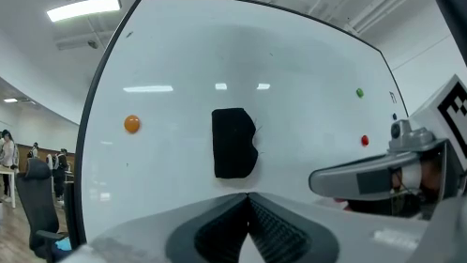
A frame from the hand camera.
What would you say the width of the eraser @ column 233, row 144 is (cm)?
7 cm wide.
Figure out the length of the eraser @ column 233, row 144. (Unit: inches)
5 in or so.
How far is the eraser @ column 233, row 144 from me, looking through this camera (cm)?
Looks like 24 cm.
